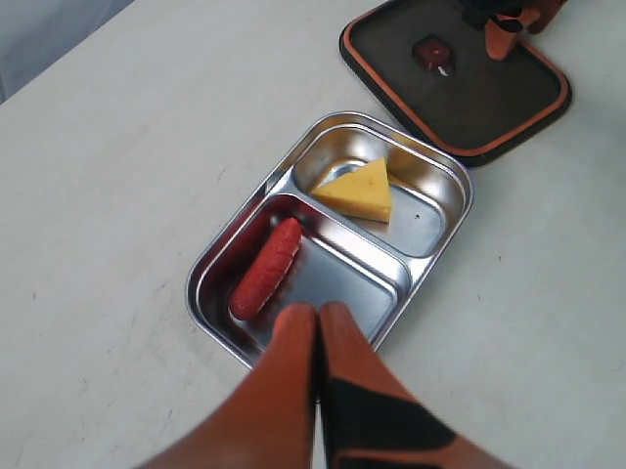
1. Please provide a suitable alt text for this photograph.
A gripper is positioned near a silver tray containing a red elongated item and a yellow wedge, with a dark tray nearby on a pale surface.
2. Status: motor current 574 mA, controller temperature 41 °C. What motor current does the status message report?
574 mA
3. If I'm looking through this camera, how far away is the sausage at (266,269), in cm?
Estimated at 40 centimeters.
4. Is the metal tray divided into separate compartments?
Yes, the metal tray is divided into compartments.
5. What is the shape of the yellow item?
The yellow item is shaped like a triangular wedge.
